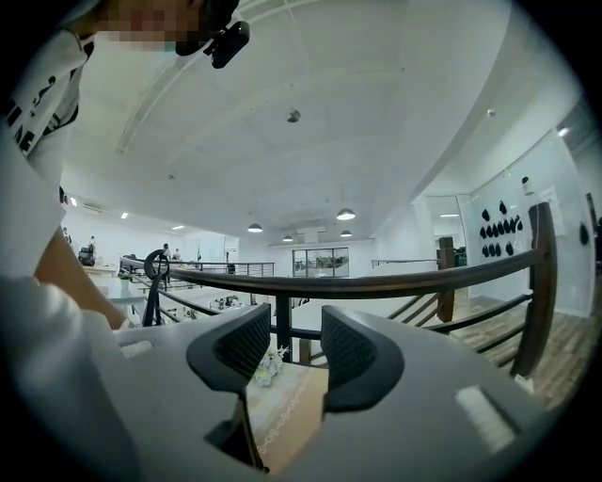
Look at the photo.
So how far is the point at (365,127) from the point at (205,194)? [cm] 449.0 centimetres
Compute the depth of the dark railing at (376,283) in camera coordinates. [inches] 17.3 inches
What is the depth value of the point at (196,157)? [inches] 102.8 inches
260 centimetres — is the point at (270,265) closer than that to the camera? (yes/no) no
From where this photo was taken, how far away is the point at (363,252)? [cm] 577.6 centimetres
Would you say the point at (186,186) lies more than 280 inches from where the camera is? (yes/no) no
